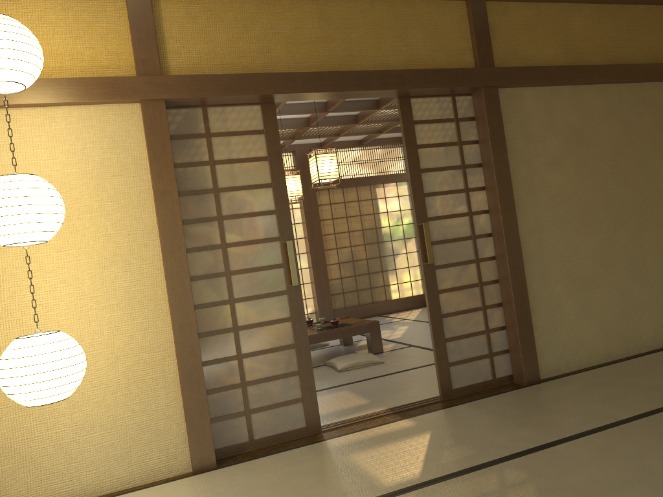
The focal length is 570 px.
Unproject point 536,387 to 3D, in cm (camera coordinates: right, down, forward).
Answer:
(147, 100, 411)

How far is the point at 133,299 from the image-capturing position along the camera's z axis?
337cm

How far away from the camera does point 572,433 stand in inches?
123

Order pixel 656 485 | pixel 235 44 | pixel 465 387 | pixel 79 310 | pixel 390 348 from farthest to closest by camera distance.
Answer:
pixel 390 348 > pixel 465 387 > pixel 235 44 > pixel 79 310 > pixel 656 485

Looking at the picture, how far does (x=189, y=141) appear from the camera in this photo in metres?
3.66

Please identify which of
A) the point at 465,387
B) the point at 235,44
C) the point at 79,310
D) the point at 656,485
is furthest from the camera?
the point at 465,387

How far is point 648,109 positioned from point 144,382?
178 inches

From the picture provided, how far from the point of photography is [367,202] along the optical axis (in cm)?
980

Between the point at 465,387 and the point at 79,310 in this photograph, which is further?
the point at 465,387

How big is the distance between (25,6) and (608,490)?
3862 millimetres

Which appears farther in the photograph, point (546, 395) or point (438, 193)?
point (438, 193)

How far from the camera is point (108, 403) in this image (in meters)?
3.29

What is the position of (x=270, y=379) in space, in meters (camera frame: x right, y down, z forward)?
(-0.40, 0.86, 3.75)

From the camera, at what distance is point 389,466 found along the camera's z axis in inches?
120

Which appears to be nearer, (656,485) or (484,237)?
(656,485)

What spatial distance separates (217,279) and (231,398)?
77 centimetres

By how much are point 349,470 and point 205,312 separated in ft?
4.31

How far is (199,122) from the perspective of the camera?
369cm

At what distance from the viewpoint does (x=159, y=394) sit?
11.1 ft

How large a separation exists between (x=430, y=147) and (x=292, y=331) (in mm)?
1699

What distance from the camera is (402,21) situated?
161 inches

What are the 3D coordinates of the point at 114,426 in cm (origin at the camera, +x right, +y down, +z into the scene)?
(-125, 102, 329)

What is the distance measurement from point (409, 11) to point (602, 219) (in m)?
2.25
